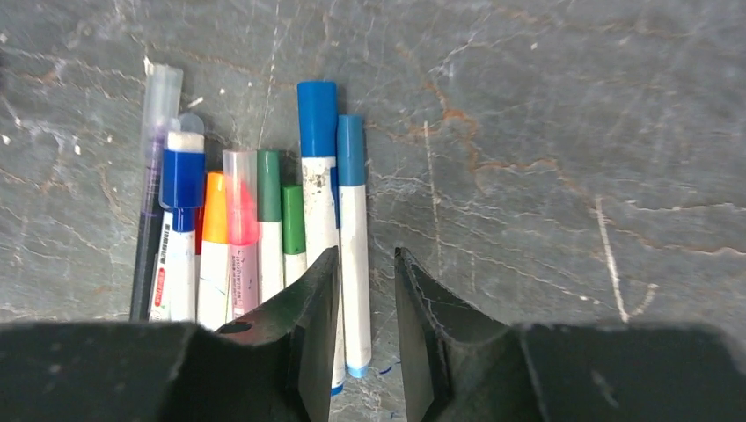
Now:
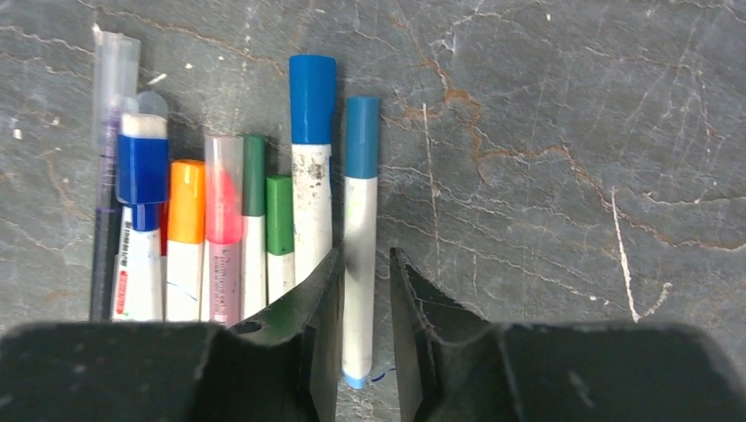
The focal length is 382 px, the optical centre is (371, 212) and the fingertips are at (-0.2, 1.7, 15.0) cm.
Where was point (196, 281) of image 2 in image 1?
[225, 277]
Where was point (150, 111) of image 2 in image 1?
[190, 129]
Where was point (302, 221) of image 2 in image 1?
[307, 225]
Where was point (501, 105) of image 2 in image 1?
[494, 123]
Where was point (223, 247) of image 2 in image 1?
[240, 248]
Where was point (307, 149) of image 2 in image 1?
[310, 162]
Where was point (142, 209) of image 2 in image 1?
[182, 213]
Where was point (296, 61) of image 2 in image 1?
[303, 86]
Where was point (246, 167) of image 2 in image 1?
[261, 178]
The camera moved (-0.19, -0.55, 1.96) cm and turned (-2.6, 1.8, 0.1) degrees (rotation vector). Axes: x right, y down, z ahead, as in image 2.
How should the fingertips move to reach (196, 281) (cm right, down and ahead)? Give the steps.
In image 1: (225, 277)
Lens distortion: small
With the camera's turn undone = (225, 277) rotated by (2.6, -1.8, -0.1) degrees = (212, 260)
Parallax in y = 260 − 281 = -21 px
Pixels from centre = 260 − 212 = 48 px
Depth = (focal length × move down − pixels from centre × move ahead) / parallax = (382 × (-0.55) − 48 × 1.96) / (-21) = (-210.1 − 94.08) / (-21) = -304.18 / (-21) = 14.5 cm
Right of the camera = (x − centre x) × depth / focal length = (196 − 371) × 14.5 / 382 = -6.6 cm
Down from the camera = (y − centre y) × depth / focal length = (281 − 212) × 14.5 / 382 = 2.6 cm
From the fingertips = (right, down, depth) − fingertips = (-6.6, 2.6, 14.5) − (-0.2, 1.7, 15.0) = (-6.4, 0.9, -0.5) cm
Between the fingers? no
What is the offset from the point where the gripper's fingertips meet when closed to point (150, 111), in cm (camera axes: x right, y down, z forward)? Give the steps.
In image 1: (190, 129)
Lens distortion: small
With the camera's turn undone = (190, 129) rotated by (2.6, -1.8, -0.1) degrees = (173, 110)
Parallax in x = 173 − 150 = 23 px
Pixels from centre = 173 − 371 = -198 px
Depth = (focal length × move right − pixels from centre × move ahead) / parallax = (382 × (-0.19) − (-198) × 1.96) / 23 = (-72.58 − (-388.08)) / 23 = 315.5 / 23 = 13.7 cm
Right of the camera = (x − centre x) × depth / focal length = (150 − 371) × 13.7 / 382 = -7.9 cm
Down from the camera = (y − centre y) × depth / focal length = (111 − 212) × 13.7 / 382 = -3.6 cm
From the fingertips = (right, down, depth) − fingertips = (-7.9, -3.6, 13.7) − (-0.2, 1.7, 15.0) = (-7.7, -5.3, -1.3) cm
Between the fingers? no
